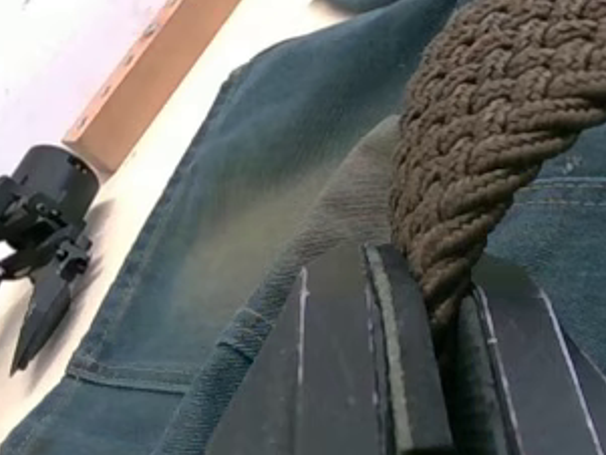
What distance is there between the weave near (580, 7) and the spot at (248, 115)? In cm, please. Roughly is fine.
approx. 33 cm
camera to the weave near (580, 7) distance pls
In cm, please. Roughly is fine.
approx. 8 cm
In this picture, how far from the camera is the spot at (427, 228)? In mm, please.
approx. 79 mm
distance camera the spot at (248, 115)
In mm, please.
approx. 403 mm
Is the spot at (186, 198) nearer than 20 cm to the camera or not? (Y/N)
N
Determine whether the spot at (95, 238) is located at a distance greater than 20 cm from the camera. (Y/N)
Y
